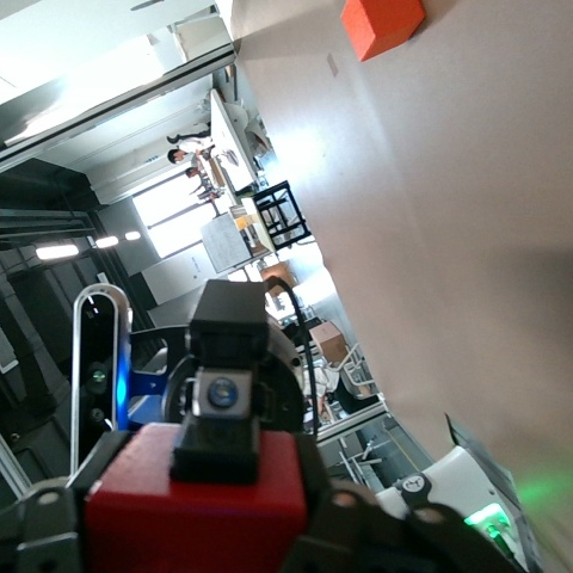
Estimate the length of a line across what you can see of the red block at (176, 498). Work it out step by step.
Real span: about 5.2 cm
Opposite edges: (88, 498), (303, 498)
Span in pixels = 303 - 88 = 215 px
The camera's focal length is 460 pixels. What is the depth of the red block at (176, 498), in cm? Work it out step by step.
Depth = focal length * real span / span in pixels = 460 * 5.2 / 215 = 11.1 cm
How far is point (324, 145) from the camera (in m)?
0.862
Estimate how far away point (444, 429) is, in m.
0.901
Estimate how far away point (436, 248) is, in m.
0.588
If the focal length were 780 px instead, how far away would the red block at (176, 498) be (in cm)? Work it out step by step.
Depth = focal length * real span / span in pixels = 780 * 5.2 / 215 = 18.9 cm
